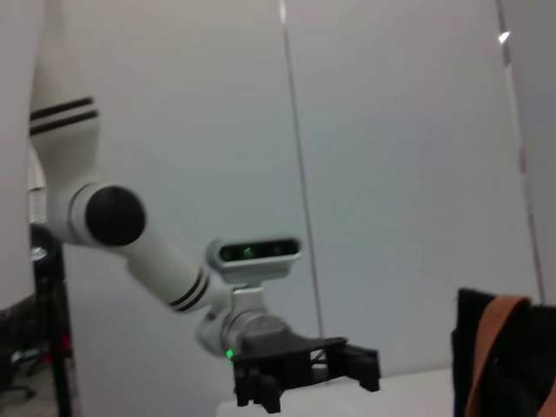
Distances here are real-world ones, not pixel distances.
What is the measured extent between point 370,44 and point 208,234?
1.492ft

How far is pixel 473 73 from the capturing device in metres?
0.982

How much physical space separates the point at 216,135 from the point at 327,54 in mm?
251

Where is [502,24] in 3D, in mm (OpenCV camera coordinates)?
(403, -341, 979)

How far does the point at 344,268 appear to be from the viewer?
3.183ft

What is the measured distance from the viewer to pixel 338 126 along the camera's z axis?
966mm

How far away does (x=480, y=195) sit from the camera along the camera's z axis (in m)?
0.991

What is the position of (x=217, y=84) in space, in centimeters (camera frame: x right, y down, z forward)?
(-11.9, -22.4, 94.6)

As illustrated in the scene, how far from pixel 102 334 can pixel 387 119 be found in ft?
2.095

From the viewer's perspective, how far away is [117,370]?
92.3cm

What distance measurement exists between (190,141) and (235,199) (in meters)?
0.131

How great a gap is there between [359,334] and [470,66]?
0.538 meters

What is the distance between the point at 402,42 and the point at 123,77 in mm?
507

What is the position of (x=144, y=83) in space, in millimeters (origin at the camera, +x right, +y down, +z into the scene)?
(-246, -222, 933)

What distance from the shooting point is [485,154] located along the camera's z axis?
988mm

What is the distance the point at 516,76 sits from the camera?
3.172ft

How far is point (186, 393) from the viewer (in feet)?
3.069

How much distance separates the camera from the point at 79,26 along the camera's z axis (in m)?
0.923
